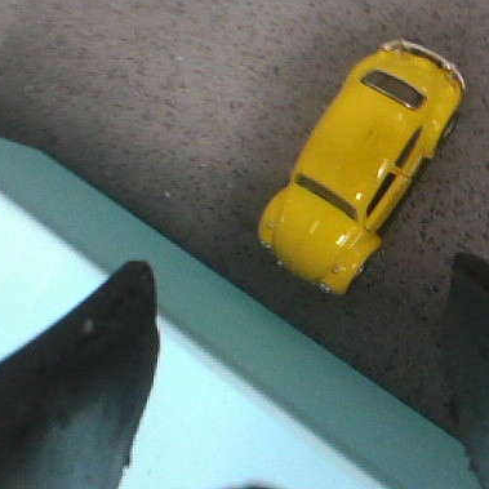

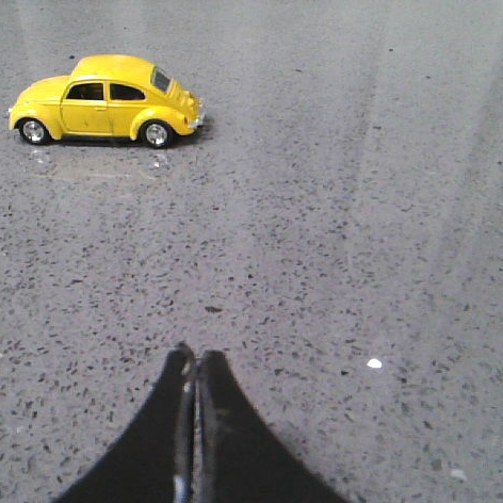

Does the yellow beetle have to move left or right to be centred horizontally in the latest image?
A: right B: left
A
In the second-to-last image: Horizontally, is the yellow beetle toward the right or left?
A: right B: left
A
